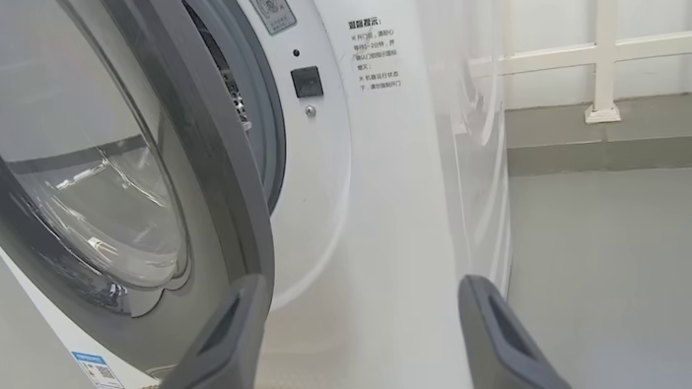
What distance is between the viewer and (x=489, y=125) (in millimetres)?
515

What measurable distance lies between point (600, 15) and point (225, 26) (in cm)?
81.2

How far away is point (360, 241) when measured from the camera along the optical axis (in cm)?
37.6

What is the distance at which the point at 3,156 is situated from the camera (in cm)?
47.1

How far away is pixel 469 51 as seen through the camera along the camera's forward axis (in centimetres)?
41.7

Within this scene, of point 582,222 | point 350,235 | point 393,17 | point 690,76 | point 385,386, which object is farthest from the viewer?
point 690,76

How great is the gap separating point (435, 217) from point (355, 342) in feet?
0.530

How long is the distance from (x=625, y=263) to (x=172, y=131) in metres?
0.718

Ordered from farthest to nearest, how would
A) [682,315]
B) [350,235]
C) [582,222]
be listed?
1. [582,222]
2. [682,315]
3. [350,235]

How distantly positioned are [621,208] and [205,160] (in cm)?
82.0

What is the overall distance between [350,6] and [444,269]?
0.644 feet

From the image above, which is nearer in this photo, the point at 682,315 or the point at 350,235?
the point at 350,235

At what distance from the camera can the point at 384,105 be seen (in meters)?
0.314

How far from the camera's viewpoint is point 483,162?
18.66 inches

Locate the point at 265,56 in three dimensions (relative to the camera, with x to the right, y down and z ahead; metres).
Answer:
(-0.056, -0.097, 0.344)

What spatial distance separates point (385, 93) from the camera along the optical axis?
1.017 feet

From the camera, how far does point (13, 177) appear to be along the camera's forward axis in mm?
479

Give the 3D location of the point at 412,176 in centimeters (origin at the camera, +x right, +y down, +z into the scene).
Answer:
(4.6, -1.1, 33.2)

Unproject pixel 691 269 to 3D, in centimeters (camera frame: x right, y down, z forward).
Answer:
(49.8, 10.8, 67.7)

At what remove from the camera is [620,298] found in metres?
0.658

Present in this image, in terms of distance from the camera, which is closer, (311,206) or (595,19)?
(311,206)

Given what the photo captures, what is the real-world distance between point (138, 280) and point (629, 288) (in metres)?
0.639

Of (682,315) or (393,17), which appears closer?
(393,17)
